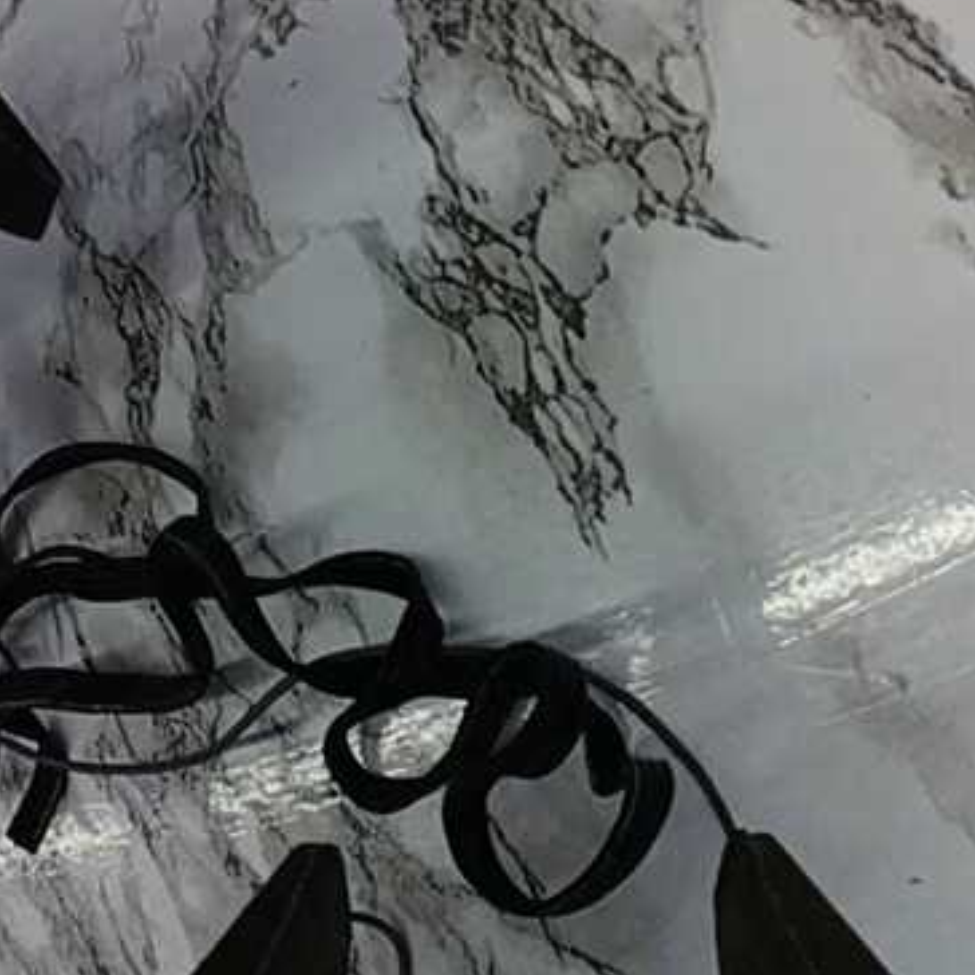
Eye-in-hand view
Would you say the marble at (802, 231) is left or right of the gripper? right
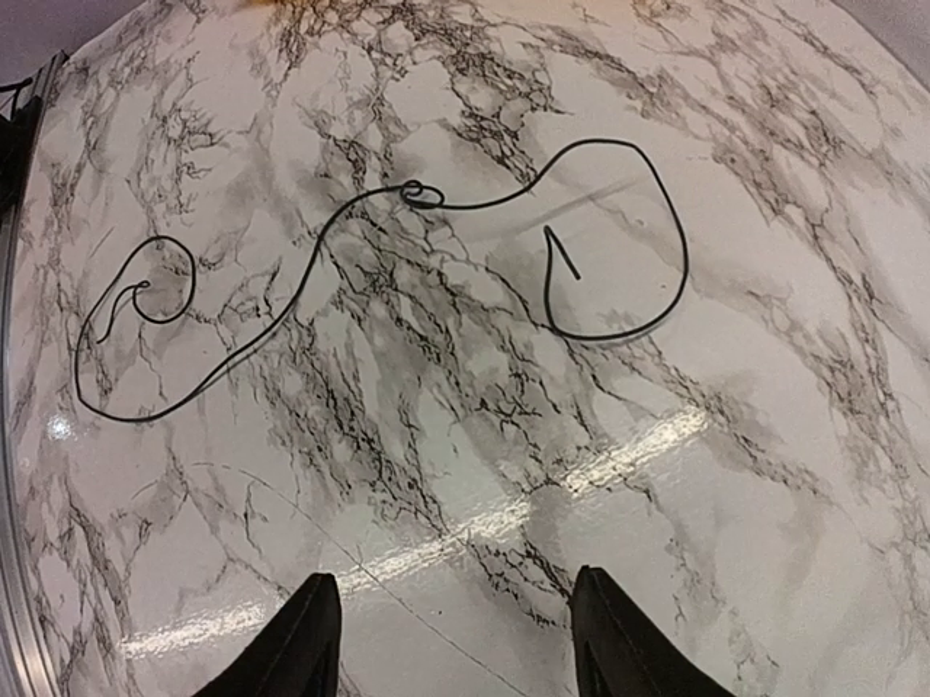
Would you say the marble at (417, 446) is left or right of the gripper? left
